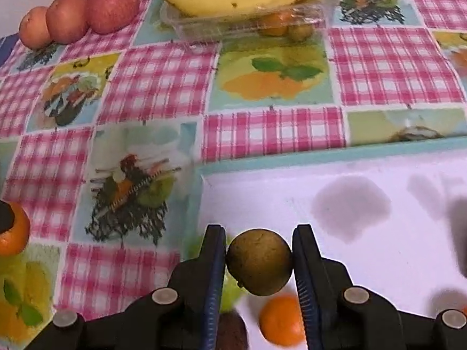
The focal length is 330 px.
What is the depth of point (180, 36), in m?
0.330
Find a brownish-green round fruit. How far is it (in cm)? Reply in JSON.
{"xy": [258, 254], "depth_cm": 10.7}
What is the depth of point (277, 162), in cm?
23.7
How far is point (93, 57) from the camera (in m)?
0.380
